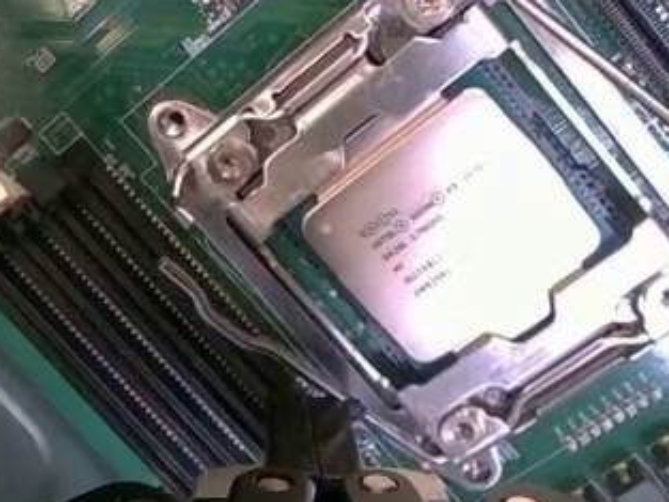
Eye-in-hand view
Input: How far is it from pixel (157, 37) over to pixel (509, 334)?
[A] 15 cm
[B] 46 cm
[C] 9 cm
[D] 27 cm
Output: [C] 9 cm
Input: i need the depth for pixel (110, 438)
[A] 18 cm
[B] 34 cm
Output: [A] 18 cm
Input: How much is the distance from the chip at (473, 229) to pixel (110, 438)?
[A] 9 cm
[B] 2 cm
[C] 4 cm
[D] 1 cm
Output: [A] 9 cm
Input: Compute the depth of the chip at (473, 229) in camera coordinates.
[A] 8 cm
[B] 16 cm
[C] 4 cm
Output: [B] 16 cm
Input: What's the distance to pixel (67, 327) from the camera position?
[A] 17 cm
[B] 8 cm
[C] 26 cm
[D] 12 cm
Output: [A] 17 cm
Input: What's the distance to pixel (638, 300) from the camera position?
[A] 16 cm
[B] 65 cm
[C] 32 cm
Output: [A] 16 cm
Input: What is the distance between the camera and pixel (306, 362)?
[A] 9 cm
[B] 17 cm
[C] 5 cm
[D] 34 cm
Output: [B] 17 cm
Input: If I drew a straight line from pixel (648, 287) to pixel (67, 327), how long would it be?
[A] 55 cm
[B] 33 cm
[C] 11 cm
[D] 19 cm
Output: [C] 11 cm
